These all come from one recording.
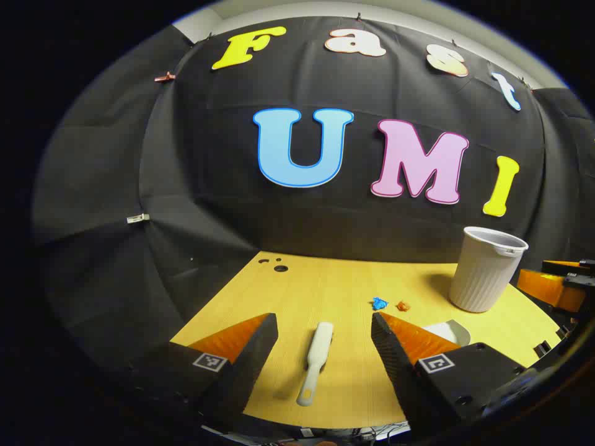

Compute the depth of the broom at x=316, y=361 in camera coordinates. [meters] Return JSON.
{"estimate_m": 0.26}

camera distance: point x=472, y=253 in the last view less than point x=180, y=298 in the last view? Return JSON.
{"estimate": true}

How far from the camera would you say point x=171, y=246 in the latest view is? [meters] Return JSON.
{"estimate_m": 0.65}

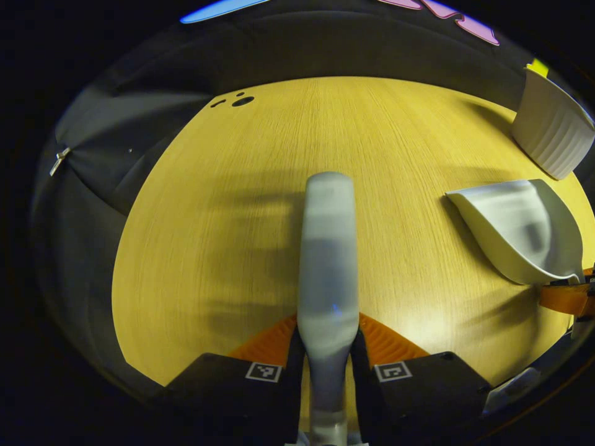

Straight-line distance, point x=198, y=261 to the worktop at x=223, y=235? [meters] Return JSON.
{"estimate_m": 0.04}

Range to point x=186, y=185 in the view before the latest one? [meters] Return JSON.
{"estimate_m": 0.71}

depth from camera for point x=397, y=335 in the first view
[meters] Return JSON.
{"estimate_m": 0.09}

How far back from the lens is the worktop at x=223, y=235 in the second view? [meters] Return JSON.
{"estimate_m": 0.18}

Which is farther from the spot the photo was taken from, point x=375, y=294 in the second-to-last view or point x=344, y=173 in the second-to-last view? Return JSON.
{"estimate": "point x=344, y=173 in the second-to-last view"}

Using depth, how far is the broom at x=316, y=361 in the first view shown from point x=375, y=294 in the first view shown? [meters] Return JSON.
{"estimate_m": 0.34}

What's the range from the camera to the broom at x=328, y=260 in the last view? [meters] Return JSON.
{"estimate_m": 0.11}

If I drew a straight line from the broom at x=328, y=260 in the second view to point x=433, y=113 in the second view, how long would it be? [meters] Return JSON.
{"estimate_m": 0.34}

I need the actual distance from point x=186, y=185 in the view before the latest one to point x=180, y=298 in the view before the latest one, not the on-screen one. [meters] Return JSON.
{"estimate_m": 0.50}

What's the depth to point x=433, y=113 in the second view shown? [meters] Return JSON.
{"estimate_m": 0.23}

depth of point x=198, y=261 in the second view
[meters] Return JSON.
{"estimate_m": 0.18}

